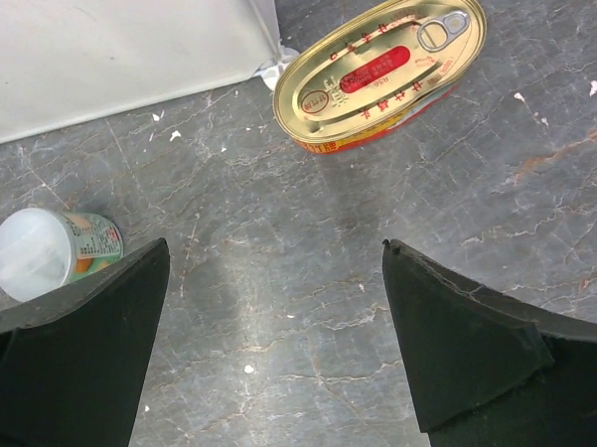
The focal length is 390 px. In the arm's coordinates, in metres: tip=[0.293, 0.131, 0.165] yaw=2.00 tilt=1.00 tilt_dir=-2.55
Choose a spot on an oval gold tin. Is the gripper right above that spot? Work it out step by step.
Oval gold tin: pixel (366, 78)
Where the gripper would land: (322, 250)
Gap right in the image ≈ 0.035 m
Gap up in the image ≈ 0.116 m
Image right, in the arm's axes = (cos(yaw), sin(yaw)) = (cos(2.00), sin(2.00)) = (-0.416, 0.909)
Image up, in the arm's axes = (-sin(yaw), cos(yaw)) = (-0.909, -0.416)
Move = gap right × image right + gap up × image up = 0.035 × (-0.416, 0.909) + 0.116 × (-0.909, -0.416) = (-0.120, -0.016) m
Target = tip + move = (0.293, 0.131) + (-0.120, -0.016) = (0.173, 0.115) m
Length of the move = √((-0.120)² + (-0.016)²) = 0.121 m
Lined up (within 0.02 m)? 0.121 ≥ 0.02, so no
